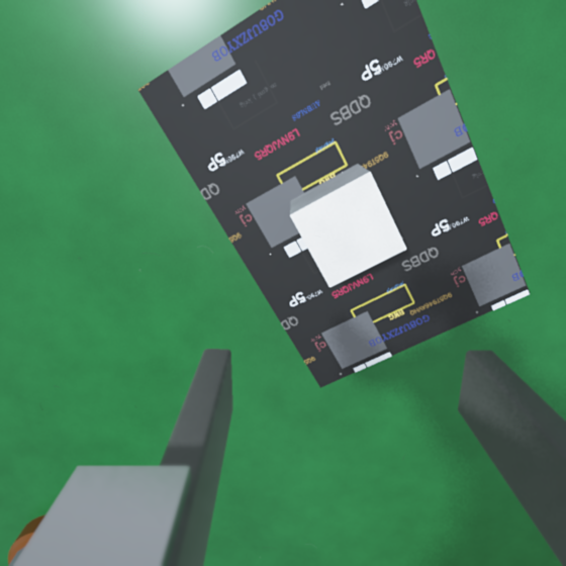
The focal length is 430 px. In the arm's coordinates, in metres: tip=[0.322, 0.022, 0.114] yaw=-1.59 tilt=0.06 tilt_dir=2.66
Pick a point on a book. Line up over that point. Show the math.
Book: pixel (323, 121)
Where the gripper would land: (321, 255)
Error right in the image ≈ 0.001 m
Error up in the image ≈ 0.066 m
Image right, in the arm's axes = (cos(yaw), sin(yaw)) = (cos(-1.59), sin(-1.59)) = (-0.019, -1.000)
Image up, in the arm's axes = (-sin(yaw), cos(yaw)) = (1.000, -0.019)
Move = error right × image right + error up × image up = 0.001 × (-0.019, -1.000) + 0.066 × (1.000, -0.019) = (0.066, -0.002) m
New position = tip + move = (0.322, 0.022) + (0.066, -0.002) = (0.388, 0.020) m
Length of the move = √(0.066² + (-0.002)²) = 0.066 m
Lined up before the move (within 0.02 m)? 0.066 ≥ 0.02, so no
